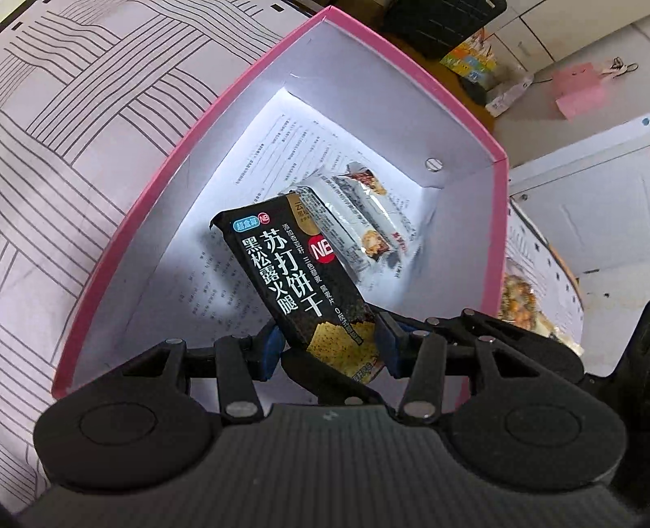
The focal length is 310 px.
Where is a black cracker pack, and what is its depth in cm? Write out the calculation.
Pixel: (289, 262)
Edges: (250, 205), (368, 381)
Size in the image = √((368 − 250)² + (381 − 205)²) = 212 px
Actual size ≈ 11.1 cm
Distance from the camera = focal length × actual size / size in the image = 310 × 11.1 / 212 = 16.2 cm
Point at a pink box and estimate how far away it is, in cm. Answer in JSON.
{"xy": [332, 63], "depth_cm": 22.0}
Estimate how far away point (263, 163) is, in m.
0.238
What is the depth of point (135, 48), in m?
0.188
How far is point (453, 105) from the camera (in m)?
0.216
